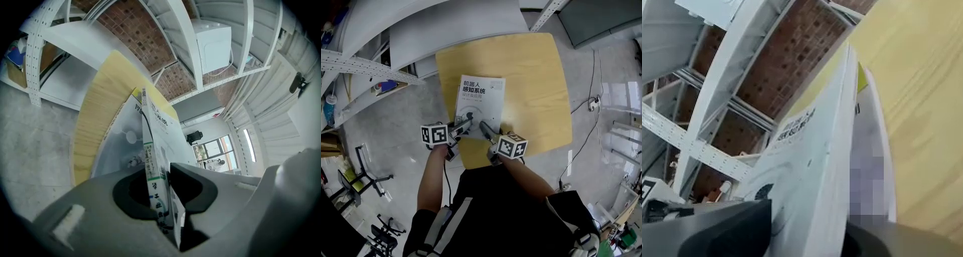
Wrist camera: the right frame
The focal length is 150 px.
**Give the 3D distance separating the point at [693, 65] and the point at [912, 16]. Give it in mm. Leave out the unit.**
1305

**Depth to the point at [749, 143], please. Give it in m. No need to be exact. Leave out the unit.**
1.40

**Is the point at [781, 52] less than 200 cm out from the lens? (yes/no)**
Yes.

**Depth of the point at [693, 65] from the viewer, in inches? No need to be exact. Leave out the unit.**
37

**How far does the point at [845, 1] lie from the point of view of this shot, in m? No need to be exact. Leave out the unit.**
0.84

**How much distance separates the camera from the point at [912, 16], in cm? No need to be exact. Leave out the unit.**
17

